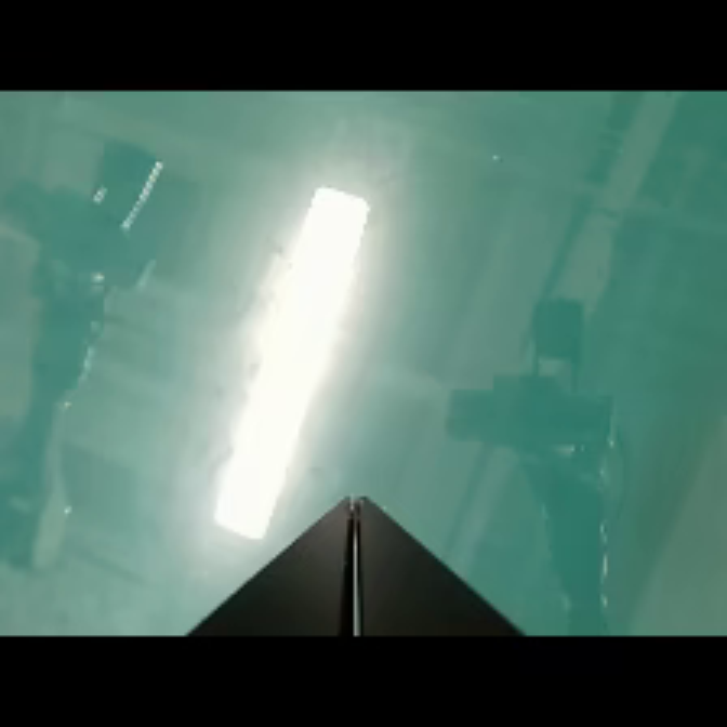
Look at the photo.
How far away does the spot at pixel [219, 306] sit from the point where this was shot (centimeters)? Answer in JSON. Answer: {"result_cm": 39.0}
Quick one: depth of the spot at pixel [576, 193] (centimeters)? Answer in JSON. Answer: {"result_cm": 34.0}
Estimate the real-world distance between the spot at pixel [219, 306] and the spot at pixel [514, 290]. In centimeters, please. Answer in JSON. Answer: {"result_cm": 15.0}
